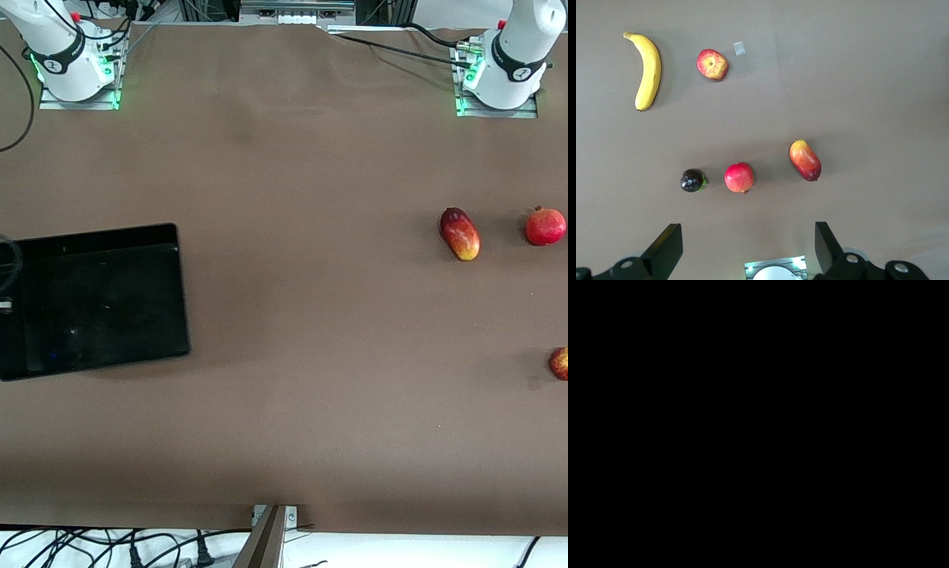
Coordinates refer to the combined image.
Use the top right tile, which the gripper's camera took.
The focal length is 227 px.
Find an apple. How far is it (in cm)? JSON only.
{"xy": [712, 64], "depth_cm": 52.6}
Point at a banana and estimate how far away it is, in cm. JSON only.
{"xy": [647, 71], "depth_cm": 55.6}
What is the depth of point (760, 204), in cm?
67.7
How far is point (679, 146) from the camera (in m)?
0.633
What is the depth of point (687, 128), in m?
0.621
